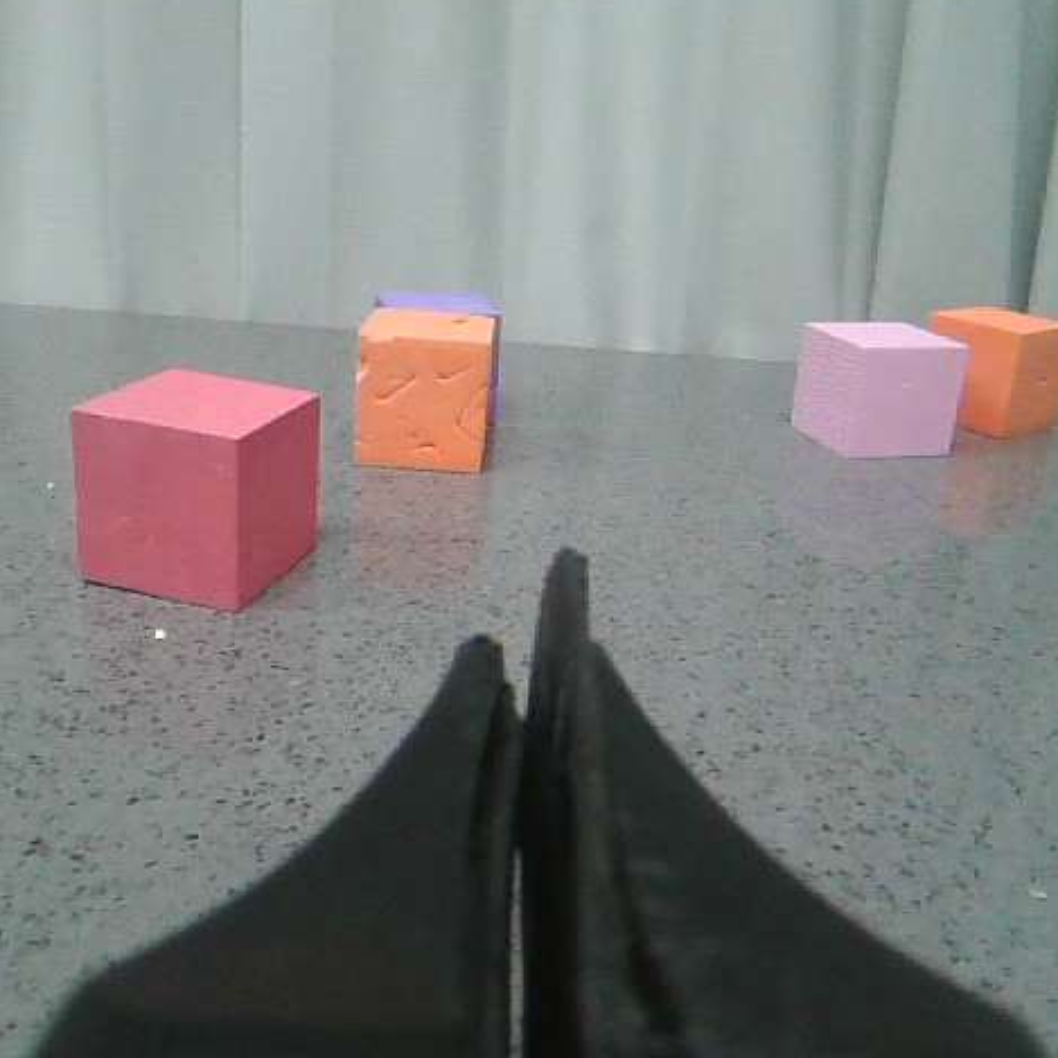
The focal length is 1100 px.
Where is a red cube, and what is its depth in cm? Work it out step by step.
Pixel: (197, 465)
Edge pixels: (77, 489), (316, 489)
Size in pixels = 316 - 77 = 239 px
True size ~ 8.0 cm
Distance from the camera = focal length * true size / size in pixels = 1100 * 8.0 / 239 = 36.8 cm
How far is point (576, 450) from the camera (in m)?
0.560
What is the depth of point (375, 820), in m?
0.081
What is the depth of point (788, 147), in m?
0.748
